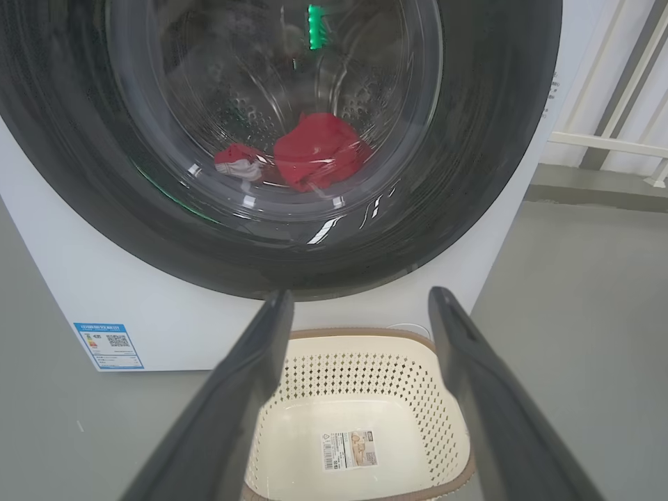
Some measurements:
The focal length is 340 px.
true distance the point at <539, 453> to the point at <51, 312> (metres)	0.862
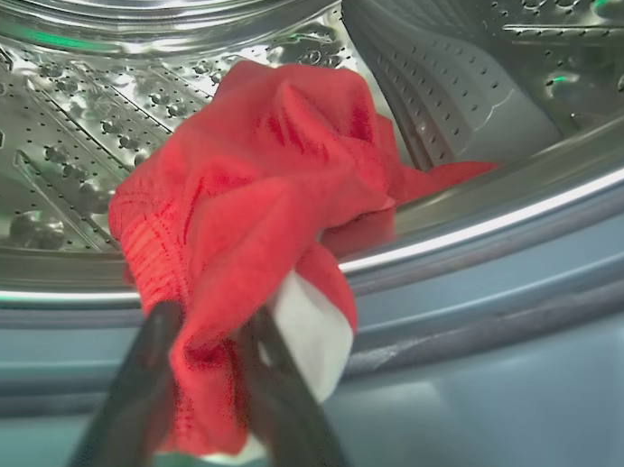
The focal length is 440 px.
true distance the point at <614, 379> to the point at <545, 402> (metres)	0.015
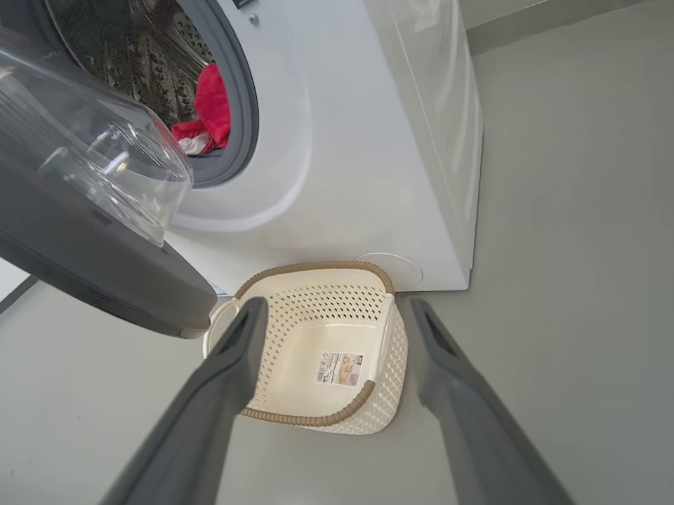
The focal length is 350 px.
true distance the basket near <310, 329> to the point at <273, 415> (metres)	0.258
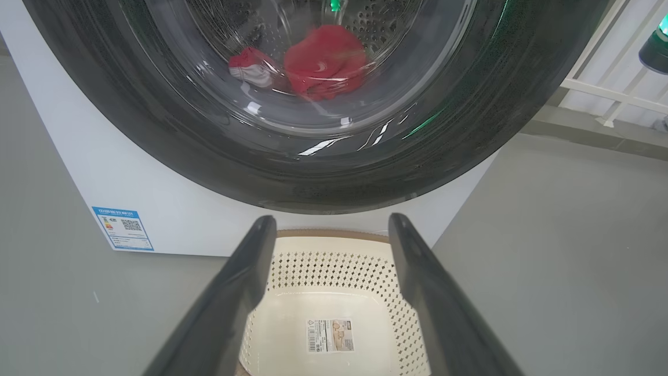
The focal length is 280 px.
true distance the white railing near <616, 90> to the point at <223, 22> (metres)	1.848
